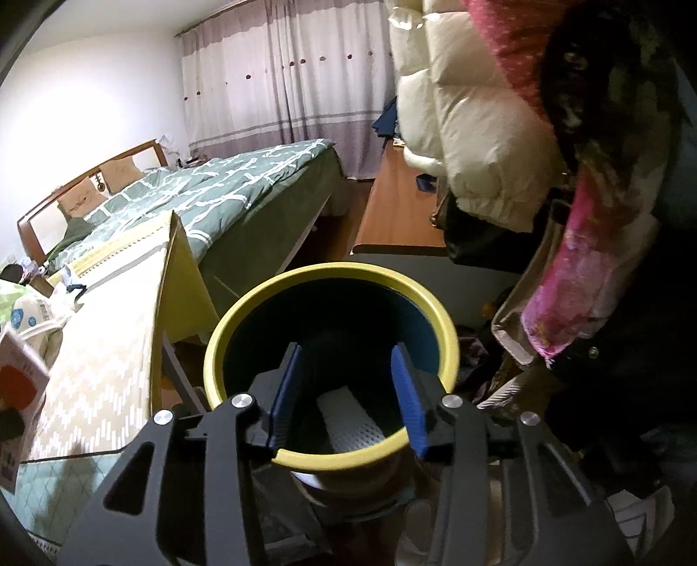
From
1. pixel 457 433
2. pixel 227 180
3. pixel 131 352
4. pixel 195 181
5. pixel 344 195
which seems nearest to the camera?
pixel 457 433

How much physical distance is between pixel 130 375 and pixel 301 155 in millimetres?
1660

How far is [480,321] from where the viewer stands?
0.644 meters

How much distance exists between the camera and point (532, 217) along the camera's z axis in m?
0.207

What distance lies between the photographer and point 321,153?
1.712m

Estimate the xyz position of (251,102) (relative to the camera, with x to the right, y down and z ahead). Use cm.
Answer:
(-109.6, -212.2, 243.7)

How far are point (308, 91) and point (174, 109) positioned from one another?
5.875 feet

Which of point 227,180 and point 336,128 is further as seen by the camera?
point 336,128

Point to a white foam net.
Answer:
(348, 418)

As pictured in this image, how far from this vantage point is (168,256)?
29.9 centimetres

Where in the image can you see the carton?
(17, 379)

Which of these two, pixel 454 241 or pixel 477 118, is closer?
pixel 477 118

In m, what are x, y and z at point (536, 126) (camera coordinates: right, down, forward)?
(0.152, -0.128, 0.145)

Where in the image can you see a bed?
(227,183)

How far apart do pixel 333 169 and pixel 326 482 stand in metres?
2.003

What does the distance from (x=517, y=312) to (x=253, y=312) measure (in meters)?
0.291

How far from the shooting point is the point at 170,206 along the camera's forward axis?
1119 millimetres

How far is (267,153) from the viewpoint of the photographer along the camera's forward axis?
1823mm

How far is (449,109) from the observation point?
0.187 metres

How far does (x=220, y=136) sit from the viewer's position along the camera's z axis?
271.2 cm
